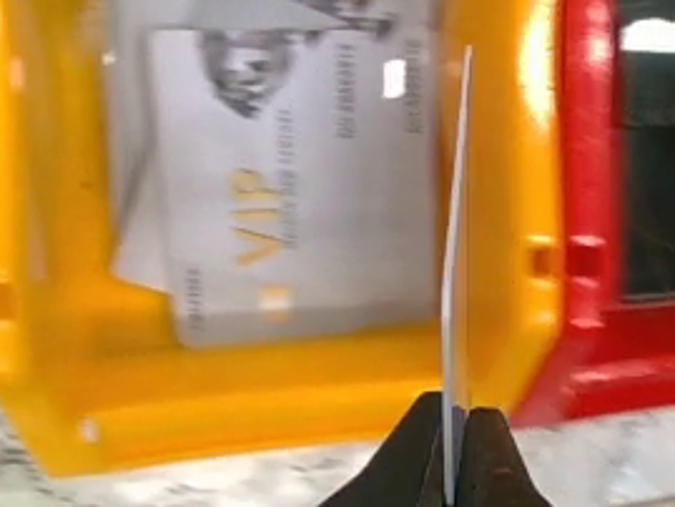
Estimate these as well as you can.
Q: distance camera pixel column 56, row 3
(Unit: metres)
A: approximately 0.248 metres
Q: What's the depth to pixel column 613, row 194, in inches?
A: approximately 11.6 inches
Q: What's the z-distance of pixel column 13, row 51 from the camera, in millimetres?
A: approximately 199 millimetres
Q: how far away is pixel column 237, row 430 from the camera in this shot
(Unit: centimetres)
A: approximately 25.3 centimetres
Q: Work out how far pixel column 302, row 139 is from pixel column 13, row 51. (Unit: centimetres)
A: approximately 8.7 centimetres
